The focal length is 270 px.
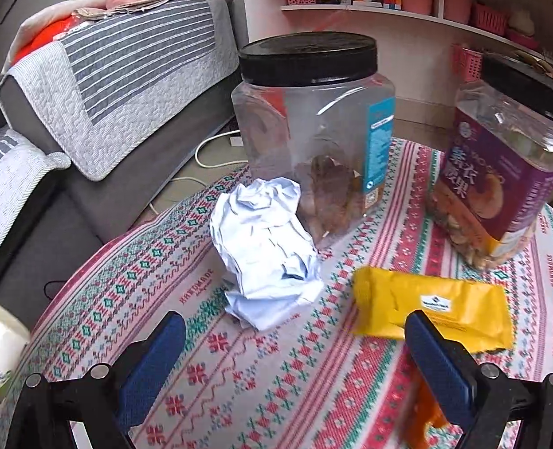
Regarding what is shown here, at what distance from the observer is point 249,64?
14.6cm

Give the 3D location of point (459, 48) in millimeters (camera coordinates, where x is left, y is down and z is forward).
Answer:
(-581, -597, 606)

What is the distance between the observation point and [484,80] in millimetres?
126

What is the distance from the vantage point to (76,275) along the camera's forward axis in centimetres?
23.9

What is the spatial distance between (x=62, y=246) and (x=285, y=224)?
1.724ft

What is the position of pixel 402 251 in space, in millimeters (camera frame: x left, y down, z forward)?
(-107, 22, 214)

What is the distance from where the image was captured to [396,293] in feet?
0.567

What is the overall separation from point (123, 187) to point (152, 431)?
22.51 inches

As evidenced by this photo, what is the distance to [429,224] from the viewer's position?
23.1 centimetres

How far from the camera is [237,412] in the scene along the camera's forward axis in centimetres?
14.2

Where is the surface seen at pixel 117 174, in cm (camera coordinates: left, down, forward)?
(36.7, -11.7, 54.5)

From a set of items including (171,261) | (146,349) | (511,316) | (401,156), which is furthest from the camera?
(401,156)

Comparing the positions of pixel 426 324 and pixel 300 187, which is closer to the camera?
pixel 426 324

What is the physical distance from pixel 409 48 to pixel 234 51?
0.626m

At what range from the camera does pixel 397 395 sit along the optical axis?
138 millimetres

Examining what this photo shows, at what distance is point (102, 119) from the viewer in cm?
46.1

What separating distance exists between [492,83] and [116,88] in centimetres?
63.2

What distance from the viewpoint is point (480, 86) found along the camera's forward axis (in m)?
0.131

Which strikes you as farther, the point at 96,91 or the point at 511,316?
the point at 96,91

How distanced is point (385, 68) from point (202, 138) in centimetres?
70.9

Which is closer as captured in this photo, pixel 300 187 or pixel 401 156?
pixel 300 187

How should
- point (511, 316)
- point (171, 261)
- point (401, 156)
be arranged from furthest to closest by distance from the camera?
point (401, 156)
point (171, 261)
point (511, 316)

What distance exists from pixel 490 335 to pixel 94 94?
27.15 inches
